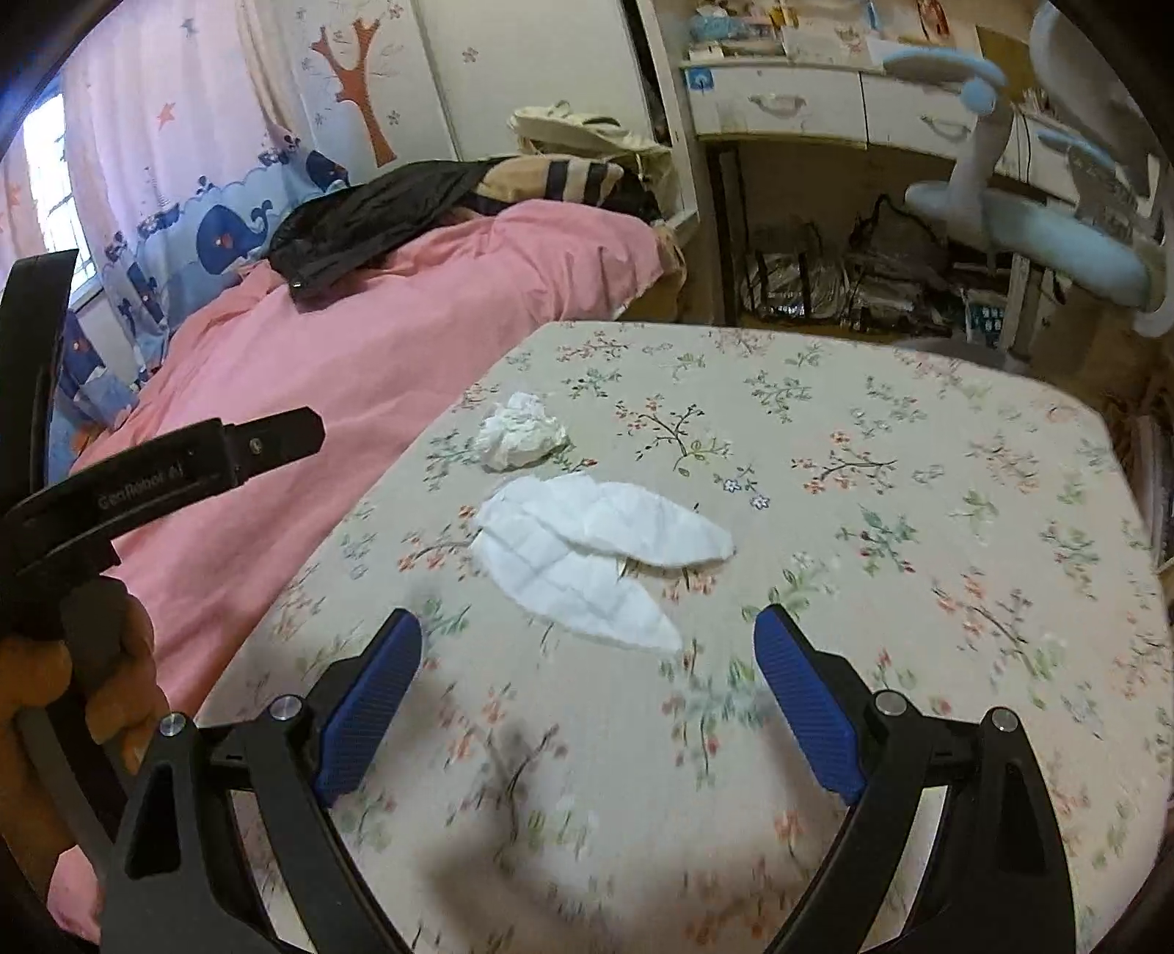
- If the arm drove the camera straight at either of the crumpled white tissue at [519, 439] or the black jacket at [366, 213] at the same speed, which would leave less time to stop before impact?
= the crumpled white tissue
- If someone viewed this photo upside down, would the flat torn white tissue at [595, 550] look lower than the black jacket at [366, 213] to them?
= no
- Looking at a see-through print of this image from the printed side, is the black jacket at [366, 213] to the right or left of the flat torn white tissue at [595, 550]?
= left
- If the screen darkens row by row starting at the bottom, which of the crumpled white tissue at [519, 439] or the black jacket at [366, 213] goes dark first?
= the crumpled white tissue
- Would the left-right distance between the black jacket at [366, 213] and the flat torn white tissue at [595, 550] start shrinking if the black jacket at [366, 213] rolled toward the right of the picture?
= yes
